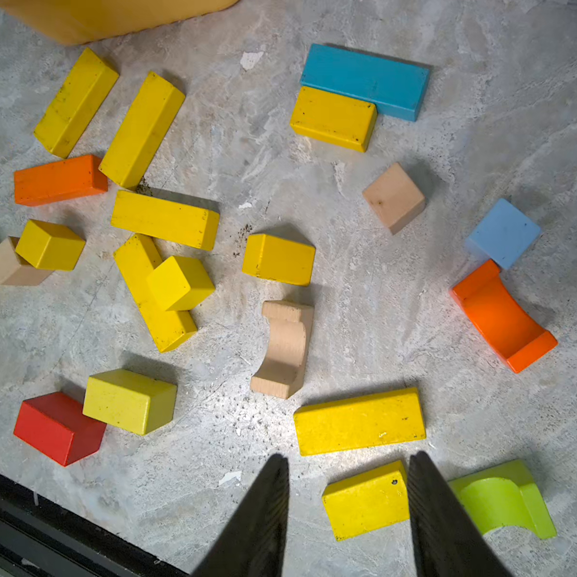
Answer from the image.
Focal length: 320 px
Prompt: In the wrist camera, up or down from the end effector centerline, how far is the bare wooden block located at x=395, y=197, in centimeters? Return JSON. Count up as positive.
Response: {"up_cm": 4.2}

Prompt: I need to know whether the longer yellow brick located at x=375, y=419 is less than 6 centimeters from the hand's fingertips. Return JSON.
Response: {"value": false}

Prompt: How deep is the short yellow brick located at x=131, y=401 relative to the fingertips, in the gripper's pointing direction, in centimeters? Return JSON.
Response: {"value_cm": 11.8}

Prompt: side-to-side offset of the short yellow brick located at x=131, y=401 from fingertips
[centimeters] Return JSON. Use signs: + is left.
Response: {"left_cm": 15.7}

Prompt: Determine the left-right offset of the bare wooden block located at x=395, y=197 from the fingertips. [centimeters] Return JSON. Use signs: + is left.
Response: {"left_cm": -3.5}

